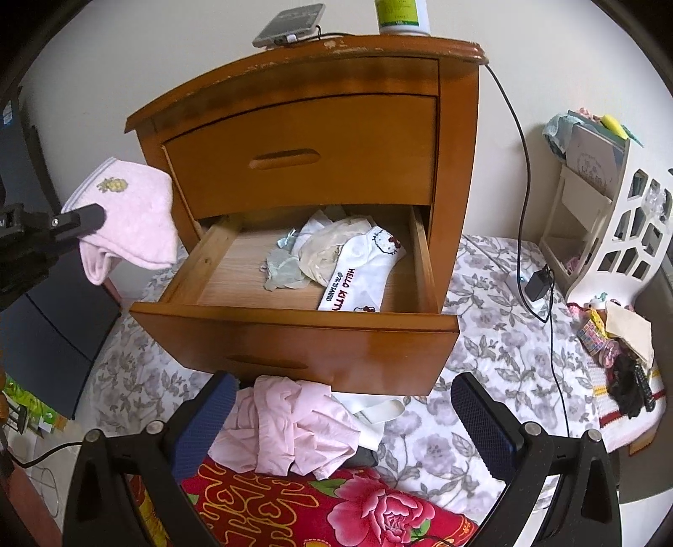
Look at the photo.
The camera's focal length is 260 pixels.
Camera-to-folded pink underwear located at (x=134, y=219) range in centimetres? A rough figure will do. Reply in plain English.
The depth at the folded pink underwear located at (x=134, y=219) is 12 cm.
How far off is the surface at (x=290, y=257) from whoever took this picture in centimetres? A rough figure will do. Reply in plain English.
The depth at the surface at (x=290, y=257) is 35 cm.
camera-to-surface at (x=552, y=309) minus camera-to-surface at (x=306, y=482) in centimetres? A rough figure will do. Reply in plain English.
The surface at (x=552, y=309) sits deeper in the scene than the surface at (x=306, y=482), by 24 cm.
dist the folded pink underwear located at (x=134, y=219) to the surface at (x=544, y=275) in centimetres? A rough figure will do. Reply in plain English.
The segment joining the folded pink underwear located at (x=134, y=219) and the surface at (x=544, y=275) has a length of 64 cm.
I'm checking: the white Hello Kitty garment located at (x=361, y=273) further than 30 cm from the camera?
yes
